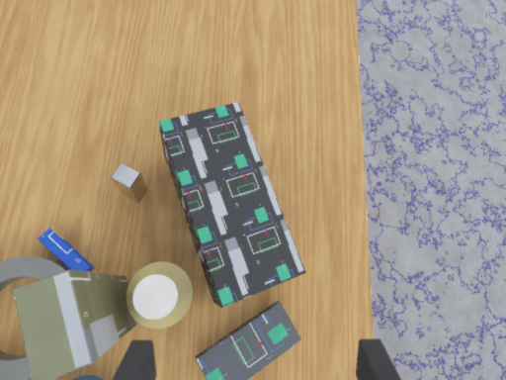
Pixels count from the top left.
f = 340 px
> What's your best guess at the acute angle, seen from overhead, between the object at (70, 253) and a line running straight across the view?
roughly 41 deg
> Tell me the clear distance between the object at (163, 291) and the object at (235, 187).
roughly 0.018 m
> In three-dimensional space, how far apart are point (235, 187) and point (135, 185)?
roughly 0.105 m
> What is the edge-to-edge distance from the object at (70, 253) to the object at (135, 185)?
roughly 0.077 m
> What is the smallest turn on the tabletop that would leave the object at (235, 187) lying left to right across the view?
roughly 69 deg
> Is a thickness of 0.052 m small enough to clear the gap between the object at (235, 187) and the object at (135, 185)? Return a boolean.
false
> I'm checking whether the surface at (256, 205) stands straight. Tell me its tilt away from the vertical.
roughly 90 deg
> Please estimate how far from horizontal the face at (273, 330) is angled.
roughly 0 deg
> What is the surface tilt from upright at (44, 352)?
roughly 90 deg
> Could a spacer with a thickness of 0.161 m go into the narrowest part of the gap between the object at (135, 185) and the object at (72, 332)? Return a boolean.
false
